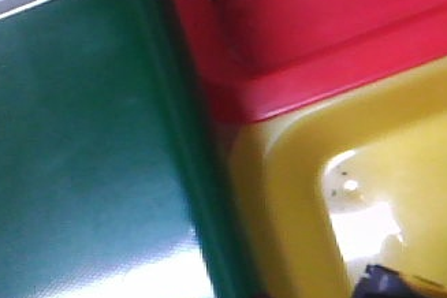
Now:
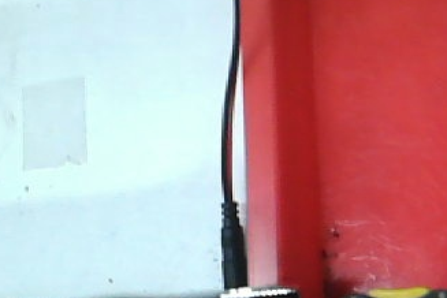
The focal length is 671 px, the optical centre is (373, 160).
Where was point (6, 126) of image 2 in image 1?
out of view
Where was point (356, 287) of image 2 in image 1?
out of view
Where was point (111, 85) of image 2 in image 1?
out of view
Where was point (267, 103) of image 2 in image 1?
out of view
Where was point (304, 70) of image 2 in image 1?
out of view
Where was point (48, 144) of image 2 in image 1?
out of view
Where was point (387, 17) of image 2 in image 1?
out of view
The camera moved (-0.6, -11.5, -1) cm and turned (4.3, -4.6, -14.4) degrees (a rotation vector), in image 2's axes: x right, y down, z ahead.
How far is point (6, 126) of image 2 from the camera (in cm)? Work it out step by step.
Match in image 1: out of view, so can't triangulate
Depth ≈ 31.4 cm
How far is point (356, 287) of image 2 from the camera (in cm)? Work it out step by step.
Match in image 1: out of view, so can't triangulate
Depth ≈ 27.4 cm
